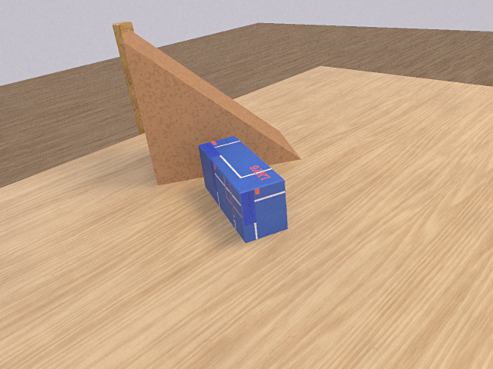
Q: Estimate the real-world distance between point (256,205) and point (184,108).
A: 11 centimetres
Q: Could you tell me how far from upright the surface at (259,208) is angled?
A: 0 degrees
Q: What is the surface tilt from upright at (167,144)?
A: 0 degrees
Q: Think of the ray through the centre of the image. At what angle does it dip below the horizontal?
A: 29 degrees
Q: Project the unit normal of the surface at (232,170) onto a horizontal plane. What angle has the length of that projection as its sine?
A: 0 degrees
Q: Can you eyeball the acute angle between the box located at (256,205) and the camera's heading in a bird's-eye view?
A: 20 degrees
